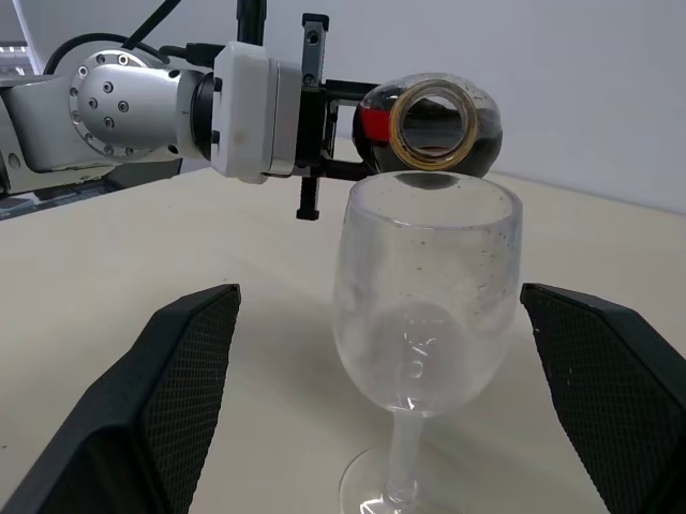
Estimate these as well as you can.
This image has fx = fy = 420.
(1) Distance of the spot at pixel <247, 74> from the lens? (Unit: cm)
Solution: In this image, the depth of the spot at pixel <247, 74> is roughly 17.5 centimetres.
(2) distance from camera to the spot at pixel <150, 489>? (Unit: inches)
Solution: Looking through the camera, the spot at pixel <150, 489> is about 2.4 inches away.
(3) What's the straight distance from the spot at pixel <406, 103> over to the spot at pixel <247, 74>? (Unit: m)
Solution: A straight line from the spot at pixel <406, 103> to the spot at pixel <247, 74> would be 0.068 metres long.
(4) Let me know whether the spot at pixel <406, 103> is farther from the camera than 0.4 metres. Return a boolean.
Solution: false
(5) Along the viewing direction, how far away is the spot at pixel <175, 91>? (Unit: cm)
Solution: Relative to the camera, the spot at pixel <175, 91> sits at a depth of 22.2 centimetres.
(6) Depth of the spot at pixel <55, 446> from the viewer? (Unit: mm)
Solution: The spot at pixel <55, 446> sits 55 millimetres from the camera.
